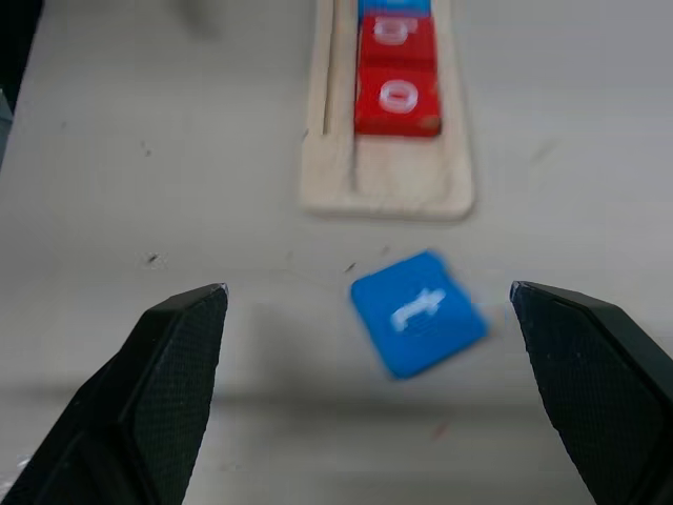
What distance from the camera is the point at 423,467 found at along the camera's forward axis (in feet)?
0.340

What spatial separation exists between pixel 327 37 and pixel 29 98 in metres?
0.126

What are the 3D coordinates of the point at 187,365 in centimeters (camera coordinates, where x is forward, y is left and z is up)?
(7.4, 2.6, -2.0)

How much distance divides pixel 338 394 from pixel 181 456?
5.1 centimetres

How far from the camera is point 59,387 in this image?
0.114 metres

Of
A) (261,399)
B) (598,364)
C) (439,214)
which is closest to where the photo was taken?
(598,364)

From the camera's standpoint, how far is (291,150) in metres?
0.154

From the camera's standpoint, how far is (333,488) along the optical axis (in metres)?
0.102

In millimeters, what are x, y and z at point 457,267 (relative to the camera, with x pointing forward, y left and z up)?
(132, -40, -5)

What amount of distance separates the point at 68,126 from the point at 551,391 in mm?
182

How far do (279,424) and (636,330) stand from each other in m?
0.083

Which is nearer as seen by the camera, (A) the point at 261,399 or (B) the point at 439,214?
(A) the point at 261,399

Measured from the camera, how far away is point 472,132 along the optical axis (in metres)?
0.159

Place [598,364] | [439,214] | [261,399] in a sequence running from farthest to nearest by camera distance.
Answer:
[439,214] → [261,399] → [598,364]

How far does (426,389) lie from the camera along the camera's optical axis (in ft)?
0.372

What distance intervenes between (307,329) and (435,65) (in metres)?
0.120

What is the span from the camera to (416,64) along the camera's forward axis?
0.546ft

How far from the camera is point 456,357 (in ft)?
0.385

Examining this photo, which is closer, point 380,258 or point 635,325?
point 635,325

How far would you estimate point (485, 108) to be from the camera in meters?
0.165

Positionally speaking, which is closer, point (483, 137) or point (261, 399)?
point (261, 399)

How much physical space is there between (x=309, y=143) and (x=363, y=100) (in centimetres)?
2.6

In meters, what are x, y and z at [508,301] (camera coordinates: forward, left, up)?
(0.126, -0.054, -0.015)
